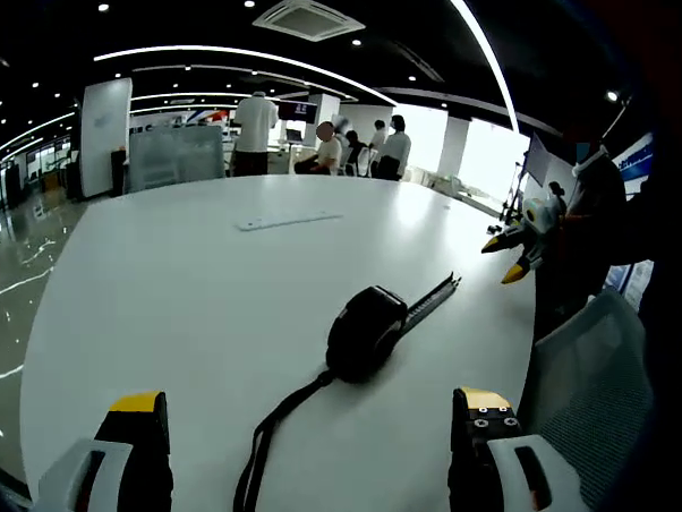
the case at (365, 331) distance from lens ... 0.21 meters
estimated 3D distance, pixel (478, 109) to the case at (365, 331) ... 6.01 meters
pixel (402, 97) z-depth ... 5.11 meters
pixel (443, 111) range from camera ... 4.60 meters
